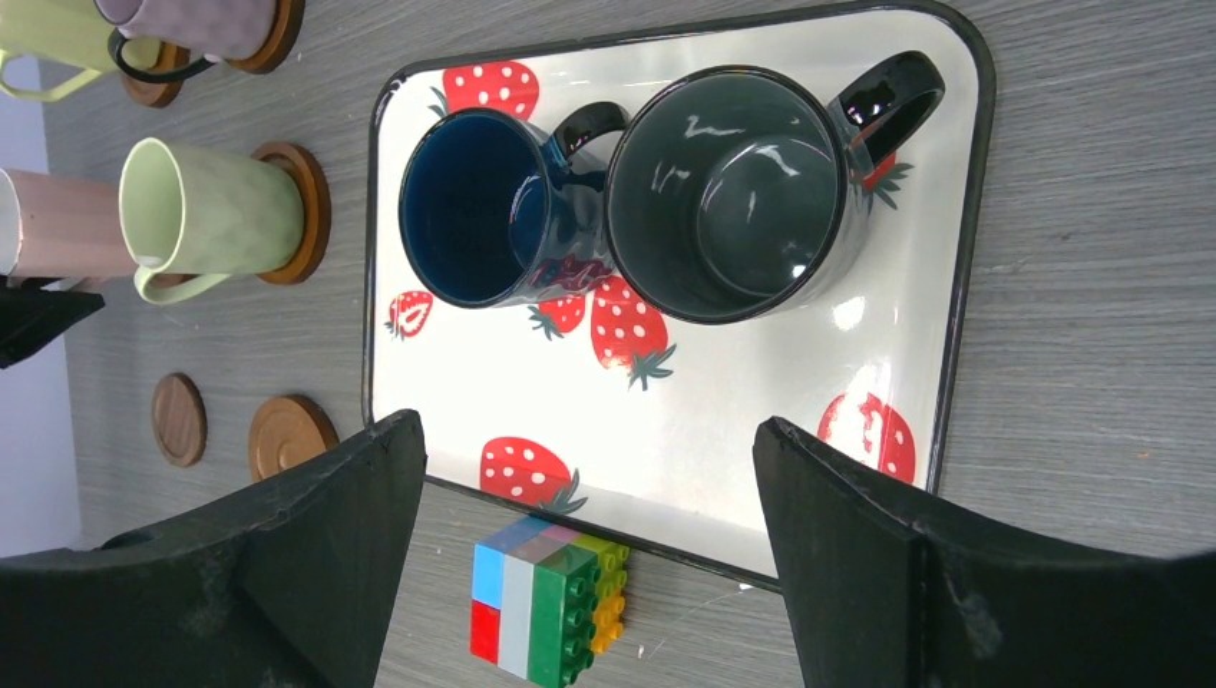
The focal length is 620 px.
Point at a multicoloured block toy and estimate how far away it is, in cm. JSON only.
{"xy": [551, 576], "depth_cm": 30.4}
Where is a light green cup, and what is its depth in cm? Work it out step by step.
Position in the image: (208, 201)
Opposite edges: (121, 229), (296, 189)
Size in the image = sqrt((296 - 121)^2 + (229 - 189)^2) = 180 px
Real size: about 11.9 cm
Distance = focal length * real size / size in the image = 620 * 11.9 / 180 = 41.0 cm
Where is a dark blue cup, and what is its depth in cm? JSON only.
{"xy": [504, 240], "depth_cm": 35.3}
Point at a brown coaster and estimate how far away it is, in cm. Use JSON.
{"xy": [280, 154], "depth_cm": 47.0}
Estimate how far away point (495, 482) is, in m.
0.387
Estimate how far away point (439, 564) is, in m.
0.431
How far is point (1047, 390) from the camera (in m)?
0.249
